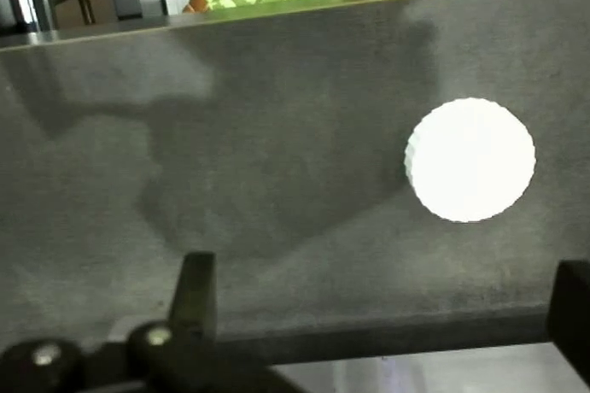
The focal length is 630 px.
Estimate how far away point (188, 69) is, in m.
0.263
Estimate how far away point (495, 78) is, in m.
0.264
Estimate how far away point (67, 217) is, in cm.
29.4
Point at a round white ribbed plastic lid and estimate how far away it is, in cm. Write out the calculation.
Pixel: (471, 144)
Endpoints: (413, 188), (527, 131)
Apparent size = √((527 - 413)² + (188 - 131)²) = 127 px
Physical size ≈ 5.3 cm
Depth = focal length × physical size / apparent size = 630 × 5.3 / 127 = 26.3 cm
